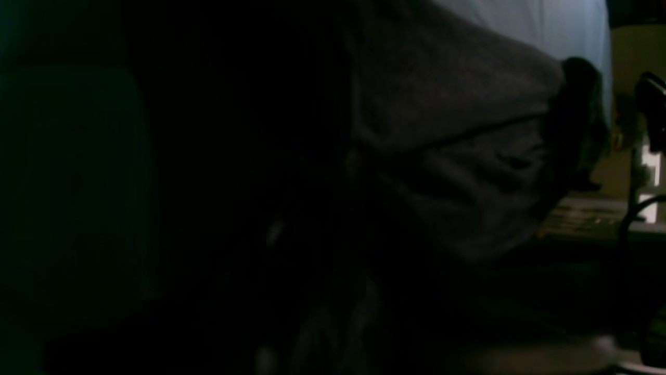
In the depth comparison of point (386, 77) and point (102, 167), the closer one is point (102, 167).
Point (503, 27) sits 0.256 metres from the camera.
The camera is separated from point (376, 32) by 0.139 metres.
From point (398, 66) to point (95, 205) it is 0.142 metres.
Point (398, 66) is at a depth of 0.150 metres.
